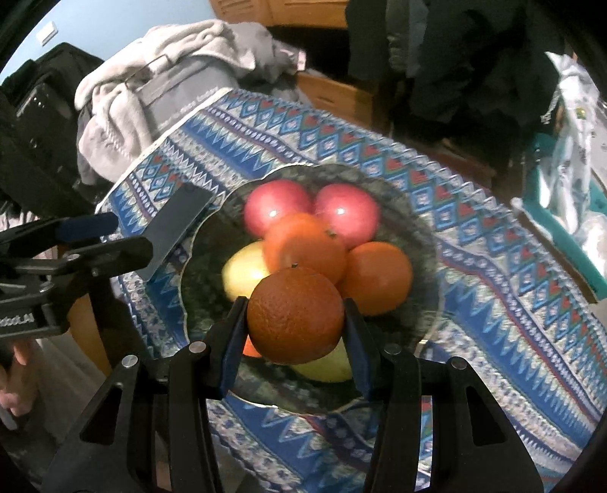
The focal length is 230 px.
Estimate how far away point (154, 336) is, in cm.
22.1
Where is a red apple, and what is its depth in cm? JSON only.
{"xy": [348, 209], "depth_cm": 19.0}
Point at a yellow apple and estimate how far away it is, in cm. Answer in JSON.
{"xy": [245, 269], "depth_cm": 19.6}
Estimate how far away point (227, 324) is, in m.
0.09
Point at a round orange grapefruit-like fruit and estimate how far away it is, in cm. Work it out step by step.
Position in the image: (296, 308)
Edges: (247, 323), (343, 308)
Size in pixels = √((343 − 247)² + (323 − 308)²) = 97 px
Physical size ≈ 4.4 cm
Depth = focal length × physical size ÷ size in pixels = 230 × 4.4 ÷ 97 = 10.4 cm
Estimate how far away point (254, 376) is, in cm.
19.9
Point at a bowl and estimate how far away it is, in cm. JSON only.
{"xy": [262, 382], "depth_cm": 19.6}
